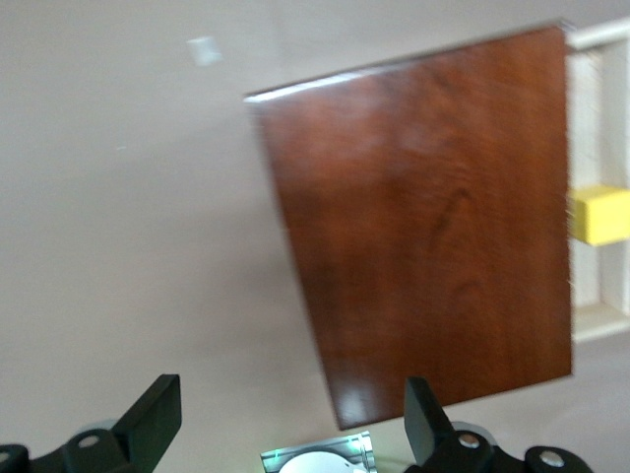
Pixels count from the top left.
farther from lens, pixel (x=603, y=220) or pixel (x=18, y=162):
pixel (x=18, y=162)
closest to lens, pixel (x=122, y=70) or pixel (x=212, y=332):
pixel (x=122, y=70)
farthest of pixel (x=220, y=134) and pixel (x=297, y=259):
pixel (x=220, y=134)
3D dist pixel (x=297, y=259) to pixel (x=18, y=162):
42.0 centimeters
